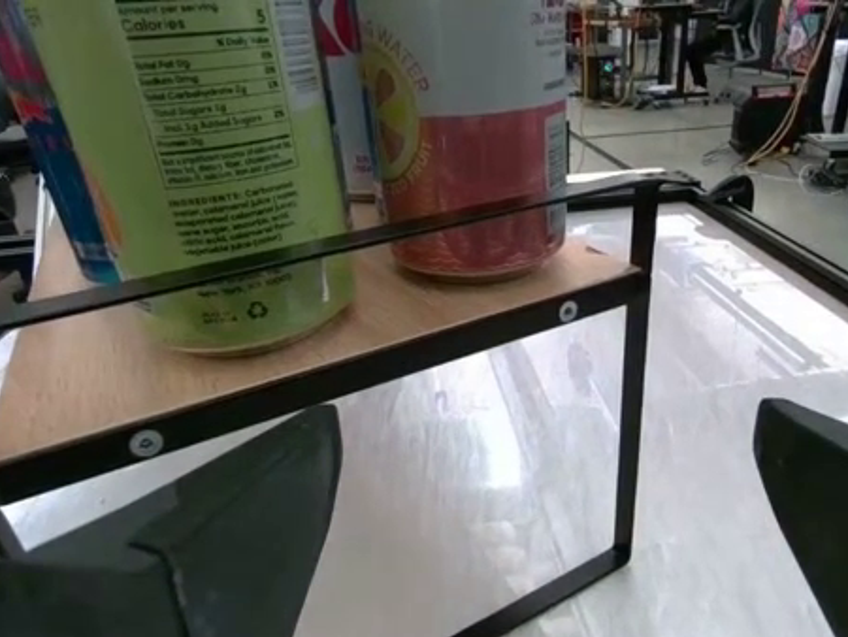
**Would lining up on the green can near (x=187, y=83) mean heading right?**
Nope

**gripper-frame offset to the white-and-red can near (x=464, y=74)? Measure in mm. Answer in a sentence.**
The TCP reaches the white-and-red can near (x=464, y=74) after a tool-frame translation of 18 millimeters left, 65 millimeters up and 94 millimeters forward.

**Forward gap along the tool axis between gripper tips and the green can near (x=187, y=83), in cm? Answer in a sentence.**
The approach depth from the fingertips to the green can near (x=187, y=83) is about 5.5 centimeters.

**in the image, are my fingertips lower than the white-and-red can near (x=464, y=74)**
Yep.

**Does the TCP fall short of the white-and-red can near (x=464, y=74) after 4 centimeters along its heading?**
Yep

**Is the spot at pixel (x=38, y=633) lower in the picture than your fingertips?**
Yep.

